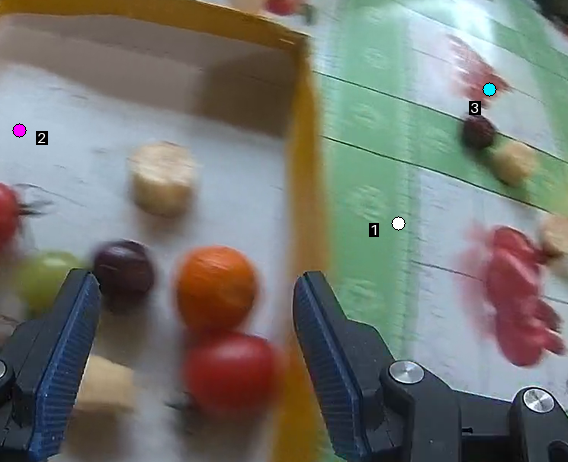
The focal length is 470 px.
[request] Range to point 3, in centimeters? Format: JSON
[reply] {"answer_cm": 34}
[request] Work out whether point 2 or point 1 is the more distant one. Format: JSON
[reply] {"answer": "point 1"}
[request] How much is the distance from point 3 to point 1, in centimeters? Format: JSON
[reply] {"answer_cm": 18}
